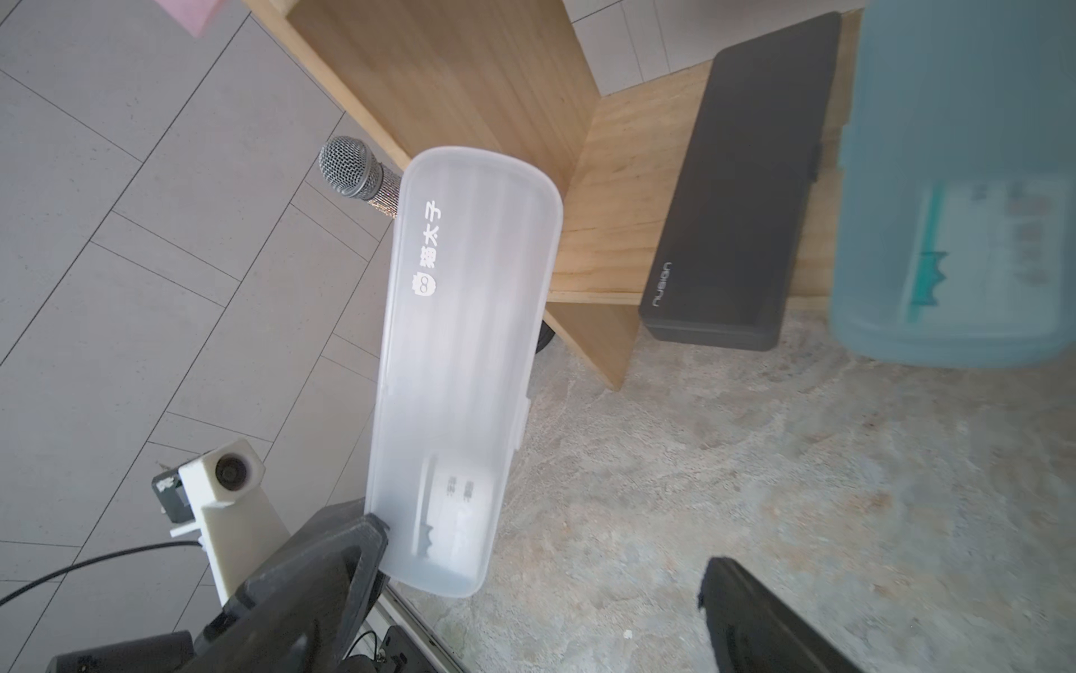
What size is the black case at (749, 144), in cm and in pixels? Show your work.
Physical size ≈ 19.7 cm
Edge pixels: (704, 344), (776, 31)
Size in the image = √((776 − 704)² + (344 − 31)²) = 321 px
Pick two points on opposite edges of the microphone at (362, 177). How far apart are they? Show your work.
Physical size ≈ 4.4 cm
Edge pixels: (345, 196), (378, 161)
Size in the image = √((378 − 345)² + (196 − 161)²) = 48 px
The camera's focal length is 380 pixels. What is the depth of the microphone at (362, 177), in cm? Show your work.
Distance from the camera = focal length × physical size ÷ size in the image = 380 × 4.4 ÷ 48 = 34.8 cm
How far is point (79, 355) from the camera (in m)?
0.414
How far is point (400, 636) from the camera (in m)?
0.501
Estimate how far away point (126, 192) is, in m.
0.418
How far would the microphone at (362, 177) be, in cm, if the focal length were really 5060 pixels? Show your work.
Distance from the camera = focal length × physical size ÷ size in the image = 5060 × 4.4 ÷ 48 = 463.8 cm
